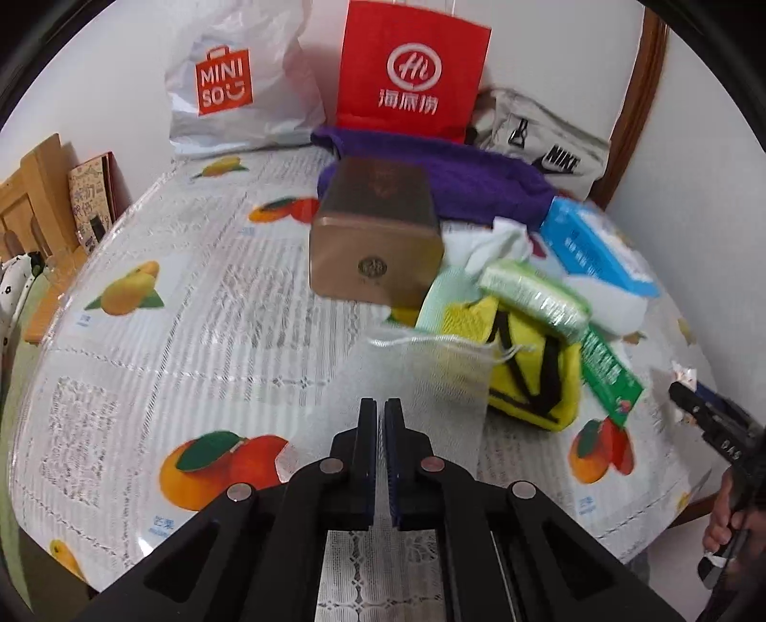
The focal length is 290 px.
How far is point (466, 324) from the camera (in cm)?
16.1
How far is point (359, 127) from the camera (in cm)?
40.2
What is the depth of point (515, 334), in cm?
17.1
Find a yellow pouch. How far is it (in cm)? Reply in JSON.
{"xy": [532, 383], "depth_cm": 15.8}
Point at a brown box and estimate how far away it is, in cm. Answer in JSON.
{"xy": [377, 238], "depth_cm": 16.4}
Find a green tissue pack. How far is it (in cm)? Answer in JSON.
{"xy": [535, 297], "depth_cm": 15.0}
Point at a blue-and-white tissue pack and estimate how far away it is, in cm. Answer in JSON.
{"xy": [594, 249], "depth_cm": 23.7}
